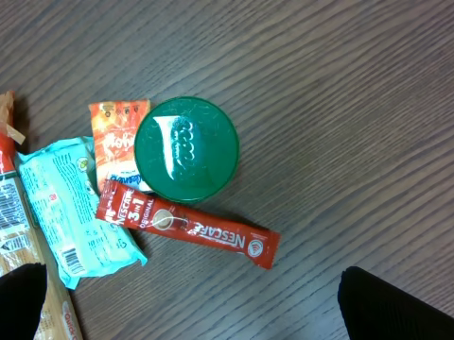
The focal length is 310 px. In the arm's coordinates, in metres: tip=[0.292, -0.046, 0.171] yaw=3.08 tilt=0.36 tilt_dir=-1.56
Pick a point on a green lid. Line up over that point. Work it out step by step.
Green lid: at (187, 140)
Spot straight below the gripper: (200, 193)
Offset right in the picture ≈ -0.007 m
Offset up in the picture ≈ 0.046 m
Picture right, in the arm's axes = (cos(yaw), sin(yaw)) = (cos(3.08), sin(3.08)) = (-0.998, 0.062)
Picture up, in the arm's axes = (-sin(yaw), cos(yaw)) = (-0.062, -0.998)
Move = offset right * picture right + offset up * picture up = -0.007 * (-0.998, 0.062) + 0.046 * (-0.062, -0.998) = (0.004, -0.046) m
New position = tip + move = (0.292, -0.046) + (0.004, -0.046) = (0.296, -0.092) m
Distance to move = sqrt(0.004^2 + (-0.046)^2) = 0.046 m
Lined up already (within 0.02 m)? 0.046 >= 0.02, so no
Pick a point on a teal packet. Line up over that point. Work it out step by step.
Teal packet: at (95, 248)
Spot straight below the gripper: (200, 193)
Offset right in the picture ≈ -0.089 m
Offset up in the picture ≈ -0.045 m
Picture right, in the arm's axes = (cos(yaw), sin(yaw)) = (cos(3.08), sin(3.08)) = (-0.998, 0.062)
Picture up, in the arm's axes = (-sin(yaw), cos(yaw)) = (-0.062, -0.998)
Move = offset right * picture right + offset up * picture up = -0.089 * (-0.998, 0.062) + (-0.045) * (-0.062, -0.998) = (0.092, 0.039) m
New position = tip + move = (0.292, -0.046) + (0.092, 0.039) = (0.384, -0.007) m
Distance to move = sqrt(0.092^2 + 0.039^2) = 0.100 m
Lined up already (within 0.02 m)? 0.100 >= 0.02, so no
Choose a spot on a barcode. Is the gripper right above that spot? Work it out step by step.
Barcode: at (69, 254)
Spot straight below the gripper: (200, 193)
Offset right in the picture ≈ -0.112 m
Offset up in the picture ≈ -0.051 m
Picture right, in the arm's axes = (cos(yaw), sin(yaw)) = (cos(3.08), sin(3.08)) = (-0.998, 0.062)
Picture up, in the arm's axes = (-sin(yaw), cos(yaw)) = (-0.062, -0.998)
Move = offset right * picture right + offset up * picture up = -0.112 * (-0.998, 0.062) + (-0.051) * (-0.062, -0.998) = (0.115, 0.044) m
New position = tip + move = (0.292, -0.046) + (0.115, 0.044) = (0.407, -0.002) m
Distance to move = sqrt(0.115^2 + 0.044^2) = 0.123 m
Lined up (within 0.02 m)? 0.123 >= 0.02, so no
